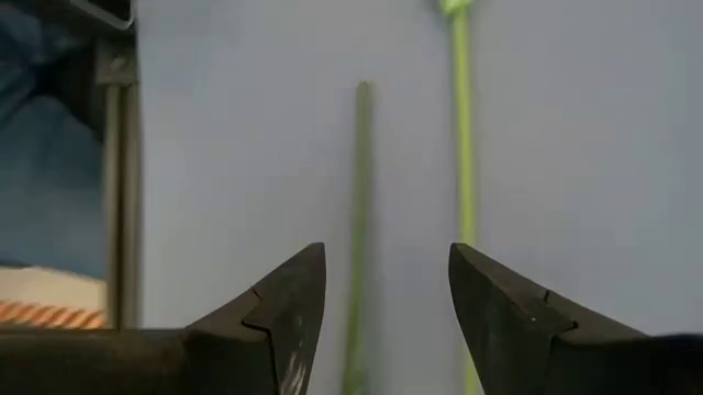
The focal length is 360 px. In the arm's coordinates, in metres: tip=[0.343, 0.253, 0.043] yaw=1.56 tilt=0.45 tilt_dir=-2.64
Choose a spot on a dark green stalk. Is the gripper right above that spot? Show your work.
Dark green stalk: at (360, 219)
Going straight down, the gripper lands at: (402, 248)
Gap right in the image ≈ -0.017 m
Gap up in the image ≈ 0.011 m
Image right, in the arm's axes = (cos(yaw), sin(yaw)) = (cos(1.56), sin(1.56)) = (0.011, 1.000)
Image up, in the arm's axes = (-sin(yaw), cos(yaw)) = (-1.000, 0.011)
Move = gap right × image right + gap up × image up = -0.017 × (0.011, 1.000) + 0.011 × (-1.000, 0.011) = (-0.011, -0.017) m
Goal = tip + move = (0.343, 0.253) + (-0.011, -0.017) = (0.332, 0.236) m
Length of the move = √((-0.011)² + (-0.017)²) = 0.02025 m
Lined up (within 0.02 m)? 0.02025 ≥ 0.02, so no
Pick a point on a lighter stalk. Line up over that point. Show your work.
Lighter stalk: at (464, 131)
Going straight down, the gripper lands at: (402, 248)
Gap right in the image ≈ 0.024 m
Gap up in the image ≈ 0.045 m
Image right, in the arm's axes = (cos(yaw), sin(yaw)) = (cos(1.56), sin(1.56)) = (0.011, 1.000)
Image up, in the arm's axes = (-sin(yaw), cos(yaw)) = (-1.000, 0.011)
Move = gap right × image right + gap up × image up = 0.024 × (0.011, 1.000) + 0.045 × (-1.000, 0.011) = (-0.045, 0.024) m
Goal = tip + move = (0.343, 0.253) + (-0.045, 0.024) = (0.298, 0.277) m
Length of the move = √((-0.045)² + 0.024²) = 0.051 m
Lined up before moving (within 0.02 m)? 0.051 ≥ 0.02, so no
